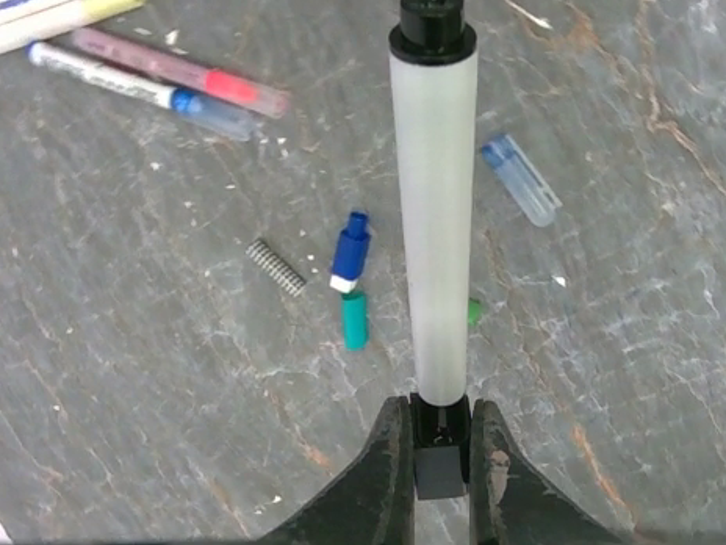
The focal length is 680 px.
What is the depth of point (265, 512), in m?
0.463
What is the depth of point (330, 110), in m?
0.316
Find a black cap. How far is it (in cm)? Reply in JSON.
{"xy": [432, 39], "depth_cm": 7.5}
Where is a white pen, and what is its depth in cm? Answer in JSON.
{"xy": [115, 0], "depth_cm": 31.9}
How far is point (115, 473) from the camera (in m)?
0.503
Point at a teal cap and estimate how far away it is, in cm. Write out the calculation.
Pixel: (354, 299)
Opposite edges: (352, 292), (357, 350)
Size in the image = sqrt((357 - 352)^2 + (350 - 292)^2) = 58 px
Physical size: about 3.2 cm
Depth = focal length * physical size / size in the image = 680 * 3.2 / 58 = 37.5 cm
